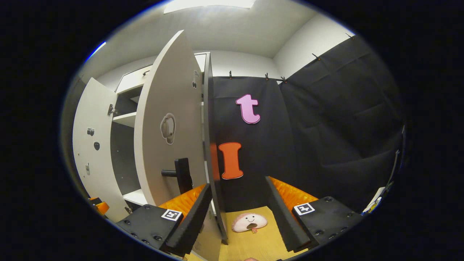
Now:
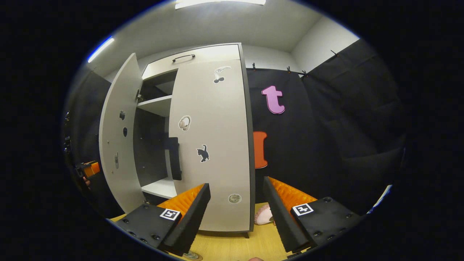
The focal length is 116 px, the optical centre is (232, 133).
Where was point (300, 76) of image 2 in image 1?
[278, 82]
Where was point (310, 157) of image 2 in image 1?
[288, 166]
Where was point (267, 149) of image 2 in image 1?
[242, 160]
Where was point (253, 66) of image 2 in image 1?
[229, 74]
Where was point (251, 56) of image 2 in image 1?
[231, 64]
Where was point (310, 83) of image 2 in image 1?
[288, 89]
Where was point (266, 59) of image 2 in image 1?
[246, 66]
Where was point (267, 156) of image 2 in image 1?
[242, 166]
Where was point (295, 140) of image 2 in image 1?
[271, 149]
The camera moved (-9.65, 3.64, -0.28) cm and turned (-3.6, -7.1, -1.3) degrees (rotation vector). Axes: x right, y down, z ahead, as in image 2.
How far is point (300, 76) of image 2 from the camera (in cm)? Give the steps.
Same point in image 1: (278, 82)
Lens distortion: too large to triangulate
Estimated depth ≈ 92.1 cm
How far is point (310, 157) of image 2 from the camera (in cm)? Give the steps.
Same point in image 1: (288, 166)
Lens distortion: too large to triangulate
Estimated depth ≈ 79.8 cm
